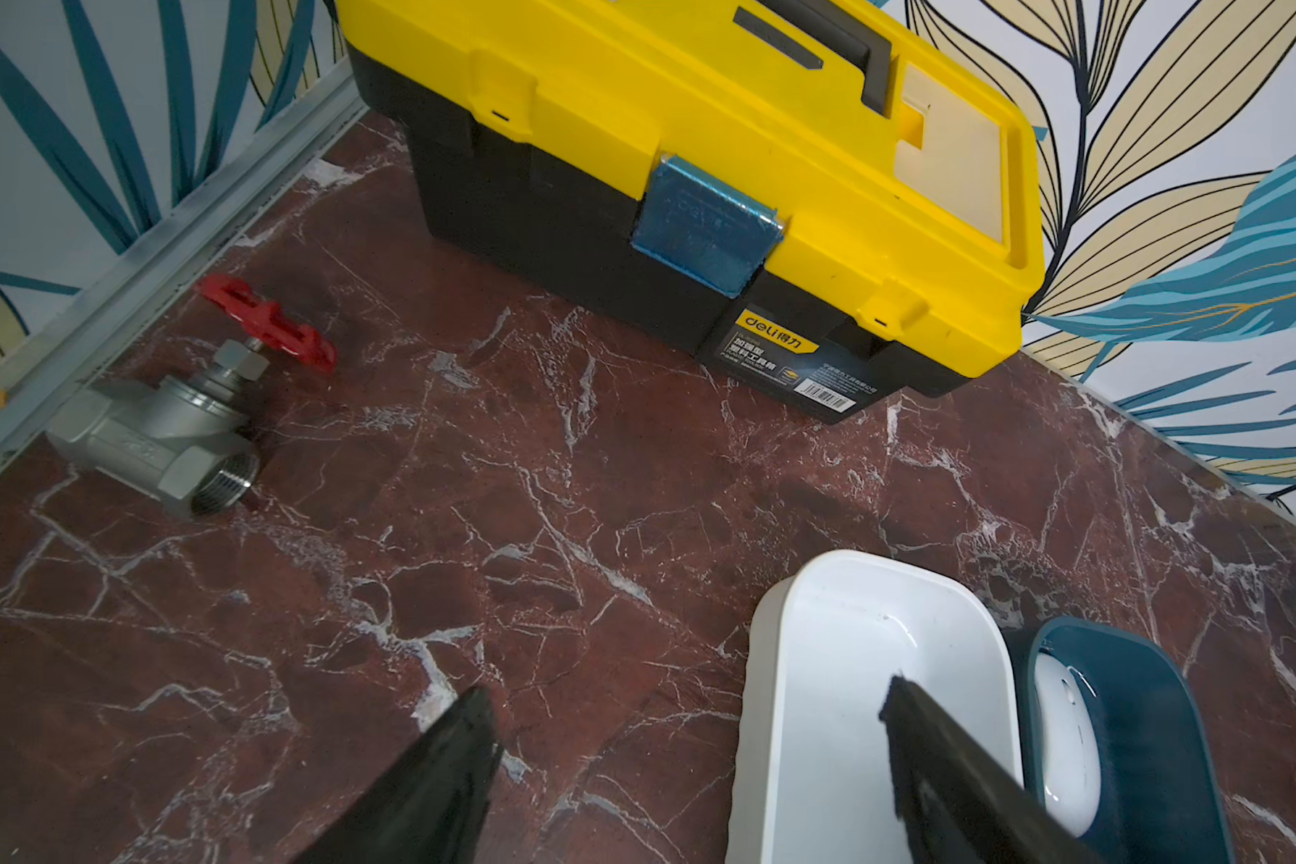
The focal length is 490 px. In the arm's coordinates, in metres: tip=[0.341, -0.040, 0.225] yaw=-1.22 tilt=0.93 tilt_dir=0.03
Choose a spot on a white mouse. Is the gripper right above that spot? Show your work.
White mouse: pixel (1070, 744)
Spot straight below the gripper: (546, 665)
Gap right in the picture ≈ 0.358 m
Gap up in the picture ≈ -0.051 m
Picture right, in the arm's axes = (cos(yaw), sin(yaw)) = (cos(-1.22), sin(-1.22)) = (0.344, -0.939)
Picture up, in the arm's axes = (-sin(yaw), cos(yaw)) = (0.939, 0.344)
Move = gap right × picture right + gap up × picture up = 0.358 × (0.344, -0.939) + (-0.051) × (0.939, 0.344) = (0.075, -0.354) m
Target = tip + move = (0.341, -0.040) + (0.075, -0.354) = (0.416, -0.394) m
Length of the move = √(0.075² + (-0.354)²) = 0.362 m
Lined up (within 0.02 m)? 0.362 ≥ 0.02, so no
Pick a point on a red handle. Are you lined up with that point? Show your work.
Red handle: pixel (293, 337)
Spot straight below the gripper: (546, 665)
Gap right in the picture ≈ -0.144 m
Gap up in the picture ≈ 0.142 m
Picture right, in the arm's axes = (cos(yaw), sin(yaw)) = (cos(-1.22), sin(-1.22)) = (0.344, -0.939)
Picture up, in the arm's axes = (-sin(yaw), cos(yaw)) = (0.939, 0.344)
Move = gap right × picture right + gap up × picture up = -0.144 × (0.344, -0.939) + 0.142 × (0.939, 0.344) = (0.084, 0.184) m
Target = tip + move = (0.341, -0.040) + (0.084, 0.184) = (0.425, 0.144) m
Length of the move = √(0.084² + 0.184²) = 0.202 m
Lined up (within 0.02 m)? 0.202 ≥ 0.02, so no
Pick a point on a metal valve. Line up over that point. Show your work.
Metal valve: pixel (163, 439)
Spot straight below the gripper: (546, 665)
Gap right in the picture ≈ -0.182 m
Gap up in the picture ≈ 0.090 m
Picture right, in the arm's axes = (cos(yaw), sin(yaw)) = (cos(-1.22), sin(-1.22)) = (0.344, -0.939)
Picture up, in the arm's axes = (-sin(yaw), cos(yaw)) = (0.939, 0.344)
Move = gap right × picture right + gap up × picture up = -0.182 × (0.344, -0.939) + 0.090 × (0.939, 0.344) = (0.022, 0.202) m
Target = tip + move = (0.341, -0.040) + (0.022, 0.202) = (0.363, 0.162) m
Length of the move = √(0.022² + 0.202²) = 0.203 m
Lined up before moving (within 0.02 m)? 0.203 ≥ 0.02, so no
